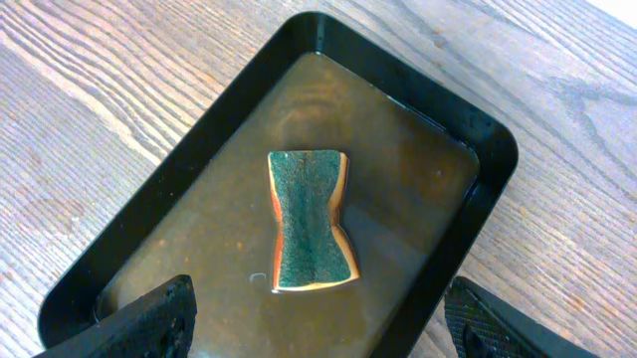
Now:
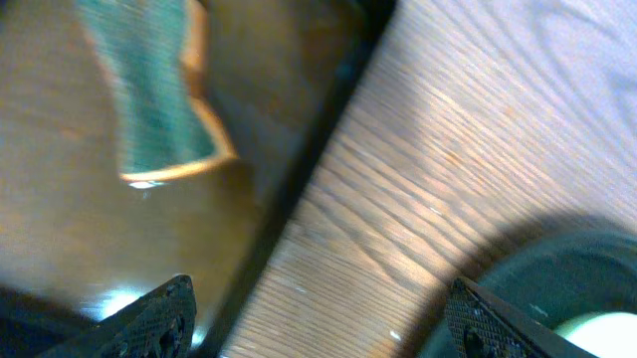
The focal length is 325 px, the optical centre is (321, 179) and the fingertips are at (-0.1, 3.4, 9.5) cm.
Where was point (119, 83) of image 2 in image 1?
[284, 214]
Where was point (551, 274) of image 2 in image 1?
out of view
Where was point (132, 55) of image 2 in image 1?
[296, 194]
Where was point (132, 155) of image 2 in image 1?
[286, 271]
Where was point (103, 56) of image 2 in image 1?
[276, 194]
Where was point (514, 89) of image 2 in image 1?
out of view
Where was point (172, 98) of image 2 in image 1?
[319, 227]
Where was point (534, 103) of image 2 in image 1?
out of view
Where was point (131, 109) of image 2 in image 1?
[289, 234]
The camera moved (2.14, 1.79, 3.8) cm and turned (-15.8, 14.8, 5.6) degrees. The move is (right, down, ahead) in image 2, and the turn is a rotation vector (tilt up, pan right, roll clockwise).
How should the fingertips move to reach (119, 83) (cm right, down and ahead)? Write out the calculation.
Match in image 1: (284, 214)
Lens distortion: small
Without the rotation = (284, 214) rotated by (15.8, -14.8, -5.6) degrees = (193, 131)
Disparity in x = 193 - 119 = 74 px
Pixels from centre = 193 - 321 = -128 px
Depth = (focal length · move right - pixels from centre · move ahead) / disparity = (325 · 2.14 - (-128) · 3.8) / 74 = (695.5 - (-486.4)) / 74 = 1181.9 / 74 = 16.0 cm
Right of the camera ≈ -10.1 cm
Down from the camera ≈ -4.8 cm
From the fingertips = (right, down, depth) - fingertips = (-10.1, -4.8, 16.0) - (-0.1, 3.4, 9.5) = (-10.0, -8.2, 6.5) cm
Would closing now pinch that exact spot? no
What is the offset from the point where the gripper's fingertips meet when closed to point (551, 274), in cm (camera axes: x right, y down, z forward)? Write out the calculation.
Match in image 1: out of view, so can't triangulate
Depth by eye ≈ 26.8 cm
Right of the camera ≈ 19.3 cm
Down from the camera ≈ 8.0 cm
From the fingertips = (right, down, depth) - fingertips = (19.3, 8.0, 26.8) - (-0.1, 3.4, 9.5) = (19.4, 4.6, 17.3) cm
Would closing now pinch that exact spot? no
